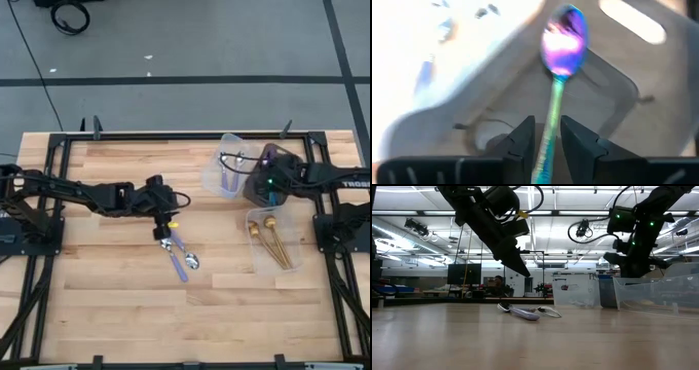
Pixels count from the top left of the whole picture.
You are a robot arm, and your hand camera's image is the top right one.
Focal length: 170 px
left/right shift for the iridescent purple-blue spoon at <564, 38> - 18 millimeters to the right
